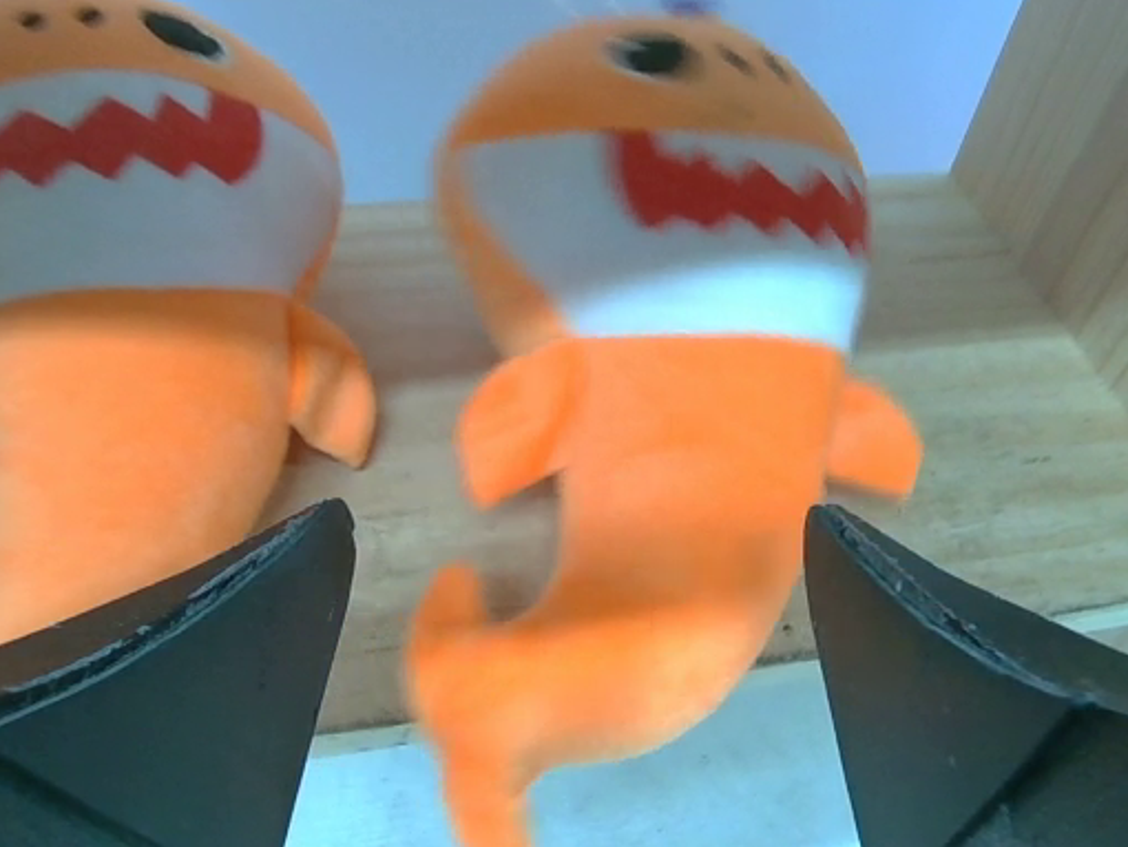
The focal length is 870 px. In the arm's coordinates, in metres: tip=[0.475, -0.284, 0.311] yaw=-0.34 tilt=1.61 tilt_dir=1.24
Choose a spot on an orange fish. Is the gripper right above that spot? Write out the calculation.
Orange fish: at (651, 189)
Where the gripper would land: (571, 612)
Offset right in the picture: about 0.012 m
Offset up in the picture: about 0.088 m
Picture right, in the arm's axes = (cos(yaw), sin(yaw)) = (cos(-0.34), sin(-0.34)) = (0.943, -0.333)
Picture up, in the arm's axes = (-sin(yaw), cos(yaw)) = (0.333, 0.943)
Move = offset right * picture right + offset up * picture up = 0.012 * (0.943, -0.333) + 0.088 * (0.333, 0.943) = (0.041, 0.079) m
New position = tip + move = (0.475, -0.284) + (0.041, 0.079) = (0.516, -0.205) m
Distance to move = sqrt(0.041^2 + 0.079^2) = 0.089 m
Lined up (within 0.02 m)? 0.089 >= 0.02, so no
